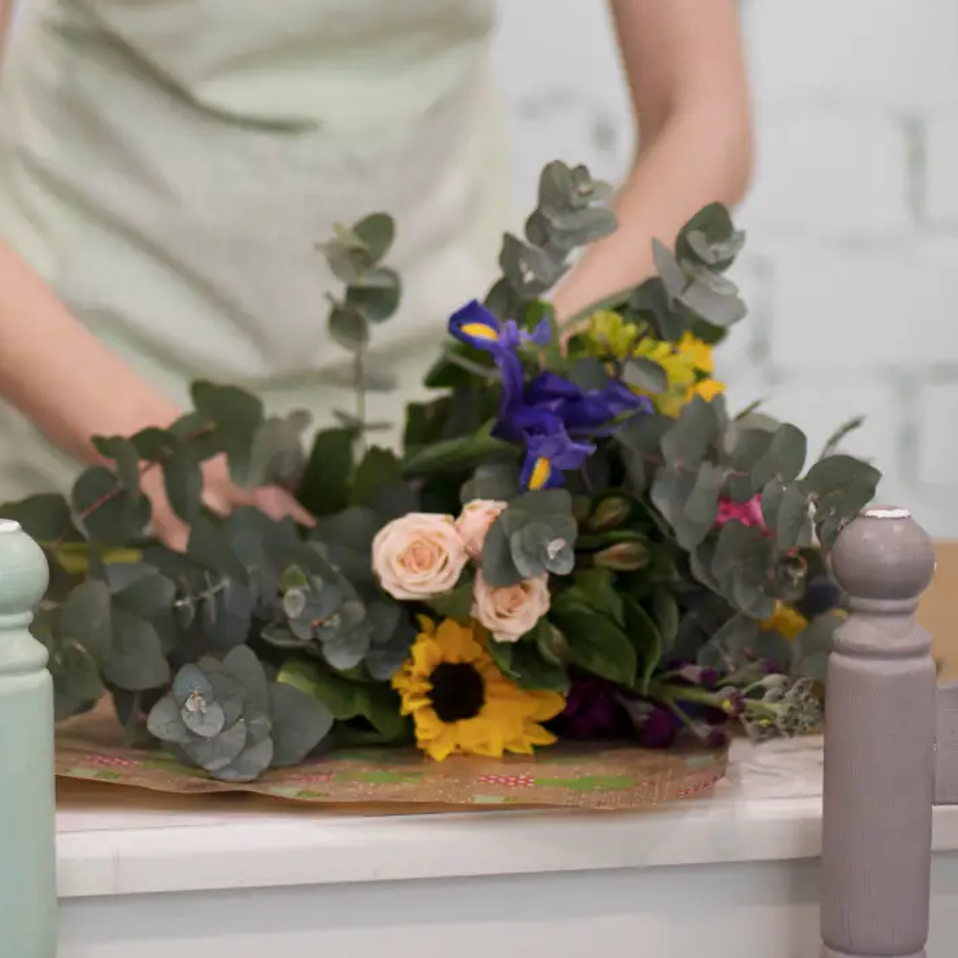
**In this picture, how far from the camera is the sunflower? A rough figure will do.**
approx. 5ft

